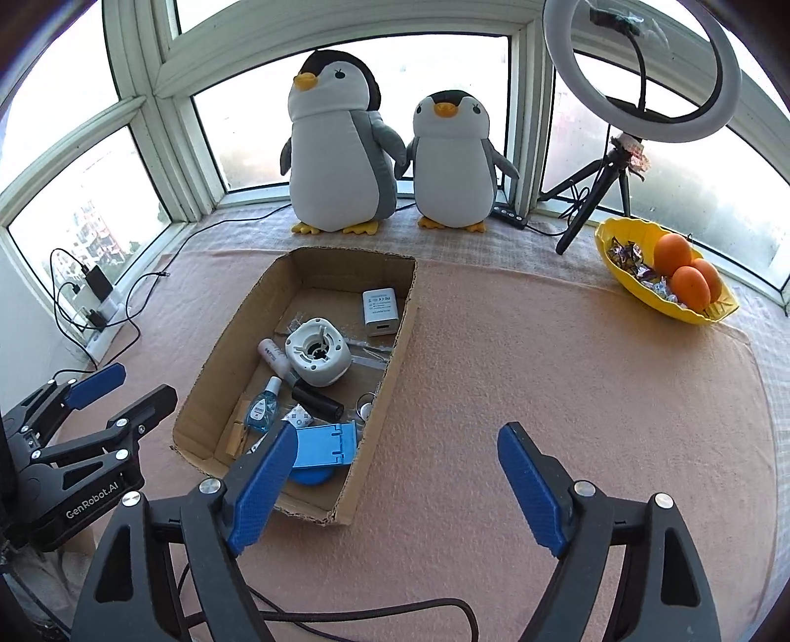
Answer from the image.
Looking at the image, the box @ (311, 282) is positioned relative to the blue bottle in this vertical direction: up.
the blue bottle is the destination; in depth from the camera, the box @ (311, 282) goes closer
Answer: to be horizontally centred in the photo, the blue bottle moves right.
